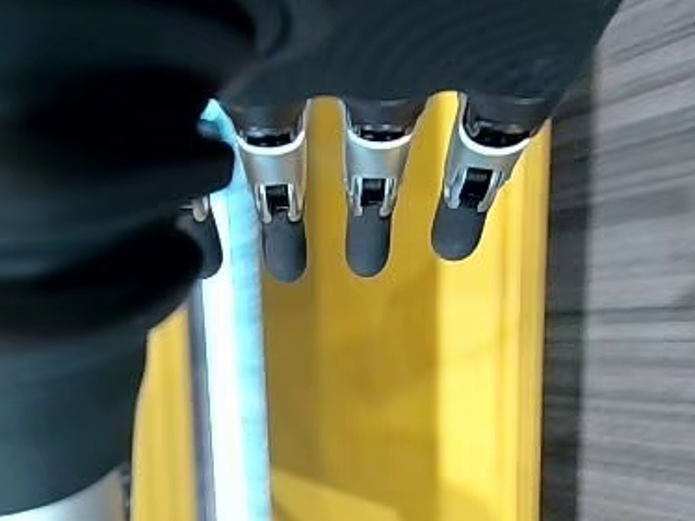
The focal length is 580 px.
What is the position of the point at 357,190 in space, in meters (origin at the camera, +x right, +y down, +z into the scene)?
(0.003, -0.019, 0.167)

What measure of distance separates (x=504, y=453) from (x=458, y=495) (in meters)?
0.075

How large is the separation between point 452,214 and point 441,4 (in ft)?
0.319

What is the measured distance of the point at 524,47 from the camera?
8.1 centimetres

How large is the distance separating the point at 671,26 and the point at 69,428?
0.708 metres

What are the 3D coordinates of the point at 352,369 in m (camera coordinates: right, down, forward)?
(0.006, 0.127, 0.672)

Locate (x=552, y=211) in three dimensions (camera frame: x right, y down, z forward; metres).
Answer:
(0.243, -0.055, 0.716)

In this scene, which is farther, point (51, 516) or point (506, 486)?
point (506, 486)

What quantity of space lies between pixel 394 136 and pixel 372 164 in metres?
0.011

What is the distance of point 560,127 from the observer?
2.329 ft

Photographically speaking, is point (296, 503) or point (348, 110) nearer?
point (348, 110)

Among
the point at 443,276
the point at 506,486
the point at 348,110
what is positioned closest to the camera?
the point at 348,110

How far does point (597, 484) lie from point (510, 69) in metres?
0.704

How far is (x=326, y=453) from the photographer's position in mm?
710

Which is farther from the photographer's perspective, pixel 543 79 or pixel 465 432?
pixel 465 432

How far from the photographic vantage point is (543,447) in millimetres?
717

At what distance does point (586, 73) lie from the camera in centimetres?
68.9

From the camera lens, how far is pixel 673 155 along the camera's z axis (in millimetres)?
624

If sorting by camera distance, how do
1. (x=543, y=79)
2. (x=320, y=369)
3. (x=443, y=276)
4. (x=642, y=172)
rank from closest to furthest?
(x=543, y=79) → (x=443, y=276) → (x=642, y=172) → (x=320, y=369)

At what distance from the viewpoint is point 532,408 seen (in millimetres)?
537

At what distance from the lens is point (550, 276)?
0.718 meters

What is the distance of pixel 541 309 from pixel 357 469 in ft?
0.950

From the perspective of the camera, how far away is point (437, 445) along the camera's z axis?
1.897 ft
